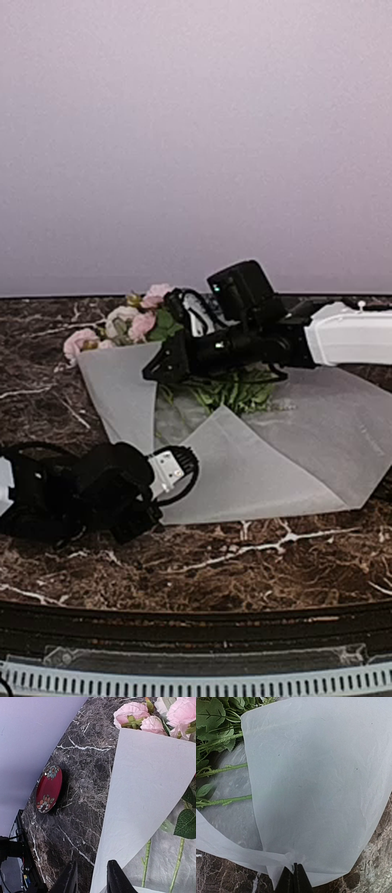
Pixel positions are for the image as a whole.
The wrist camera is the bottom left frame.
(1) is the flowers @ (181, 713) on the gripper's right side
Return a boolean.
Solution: true
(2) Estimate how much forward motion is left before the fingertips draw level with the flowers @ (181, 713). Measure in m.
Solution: 0.066 metres
